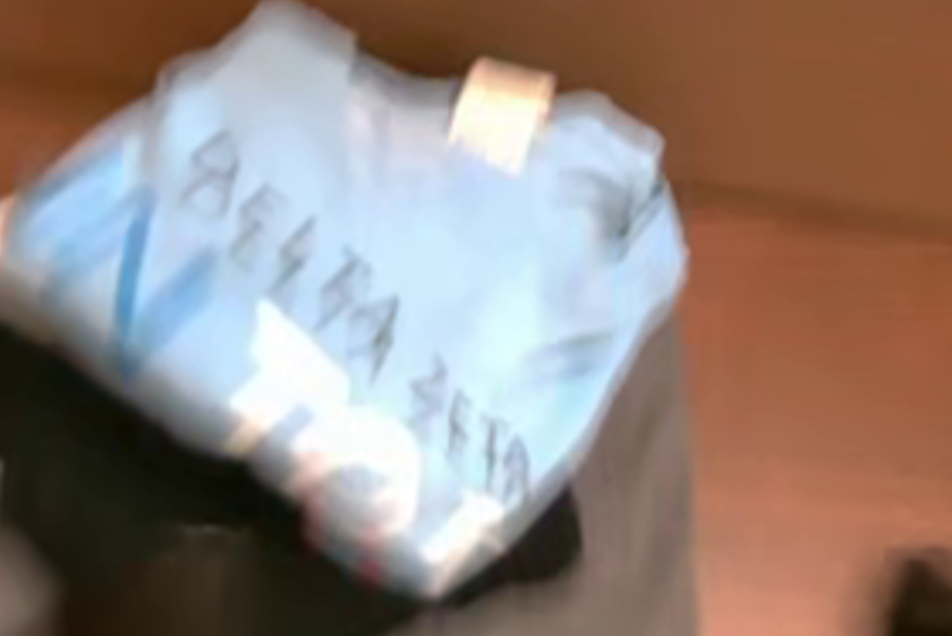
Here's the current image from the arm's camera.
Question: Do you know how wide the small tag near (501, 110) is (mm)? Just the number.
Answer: 30

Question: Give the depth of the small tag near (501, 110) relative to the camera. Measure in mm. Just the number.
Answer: 386

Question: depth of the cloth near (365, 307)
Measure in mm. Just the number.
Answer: 340

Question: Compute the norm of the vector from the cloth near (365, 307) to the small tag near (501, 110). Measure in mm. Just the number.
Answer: 88

